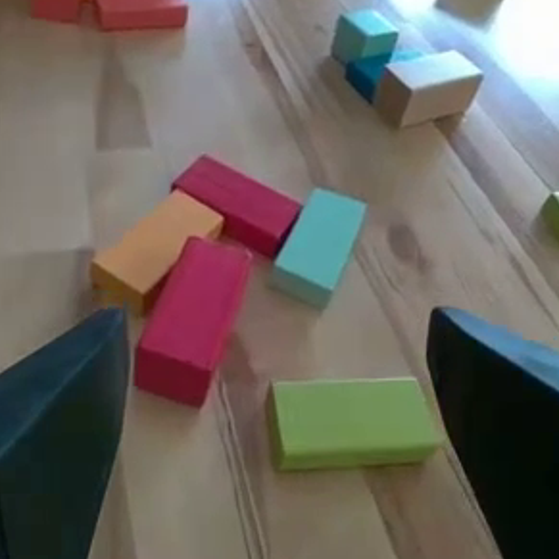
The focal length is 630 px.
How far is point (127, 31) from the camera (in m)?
0.427
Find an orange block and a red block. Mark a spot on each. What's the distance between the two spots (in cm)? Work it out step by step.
Orange block: at (131, 264), depth ≈ 26.9 cm
Red block: at (179, 356), depth ≈ 22.7 cm
Difference in the image plane ≈ 3.9 cm
Depth difference = 26.9 − 22.7 = 4.2 cm
Total distance = √(difference in the image plane² + depth difference²) = √(3.9² + 4.2²) = 5.7 cm
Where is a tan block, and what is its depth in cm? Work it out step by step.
Position in the image: (431, 83)
Edges: (375, 100), (480, 74)
Size in pixels = √((480 − 375)² + (100 − 74)²) = 108 px
Actual size ≈ 6.7 cm
Depth = focal length × actual size / size in pixels = 630 × 6.7 / 108 = 39.1 cm
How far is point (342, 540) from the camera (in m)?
0.218
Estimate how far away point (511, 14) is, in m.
0.524
